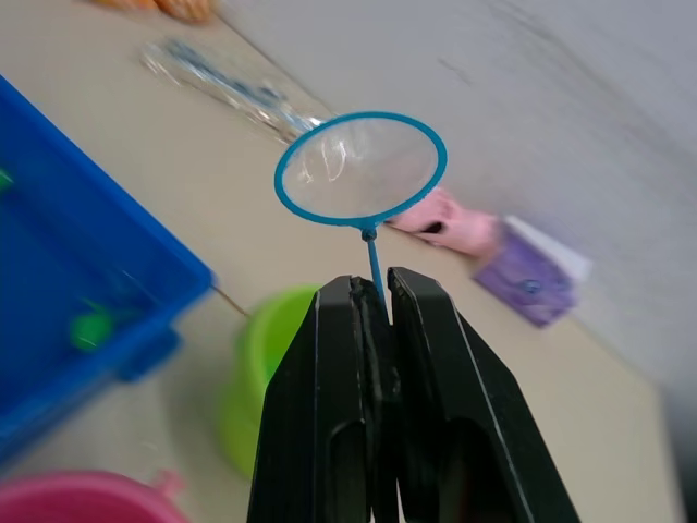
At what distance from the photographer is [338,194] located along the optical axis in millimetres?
179

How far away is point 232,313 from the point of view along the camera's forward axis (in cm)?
33.1

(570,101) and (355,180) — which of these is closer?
(355,180)

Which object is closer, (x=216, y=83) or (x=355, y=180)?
(x=355, y=180)

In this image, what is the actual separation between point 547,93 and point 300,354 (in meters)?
0.661

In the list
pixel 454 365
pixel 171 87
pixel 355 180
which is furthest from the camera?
pixel 171 87

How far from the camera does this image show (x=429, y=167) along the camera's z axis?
17.7 cm

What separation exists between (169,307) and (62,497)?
91 mm

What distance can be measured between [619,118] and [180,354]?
626 millimetres

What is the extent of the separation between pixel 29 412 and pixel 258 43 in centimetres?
68.7

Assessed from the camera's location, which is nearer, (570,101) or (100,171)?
(100,171)

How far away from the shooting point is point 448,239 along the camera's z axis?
581 millimetres

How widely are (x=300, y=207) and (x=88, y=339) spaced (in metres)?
0.165

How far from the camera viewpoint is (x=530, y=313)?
59.7cm

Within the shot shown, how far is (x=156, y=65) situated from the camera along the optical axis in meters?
0.529

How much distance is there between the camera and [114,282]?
291 millimetres

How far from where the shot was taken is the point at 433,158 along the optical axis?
0.179m

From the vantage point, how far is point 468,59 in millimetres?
622

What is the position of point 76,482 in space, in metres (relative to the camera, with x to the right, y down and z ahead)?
(-0.100, 0.082, 0.154)

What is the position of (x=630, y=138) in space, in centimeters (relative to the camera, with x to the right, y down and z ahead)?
(39.2, -16.5, 59.1)

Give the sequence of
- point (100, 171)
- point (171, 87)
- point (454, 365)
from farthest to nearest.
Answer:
point (171, 87)
point (100, 171)
point (454, 365)

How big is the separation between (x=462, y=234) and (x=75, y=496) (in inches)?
20.31

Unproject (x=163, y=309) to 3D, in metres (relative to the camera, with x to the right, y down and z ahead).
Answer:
(-0.095, 0.027, 0.219)
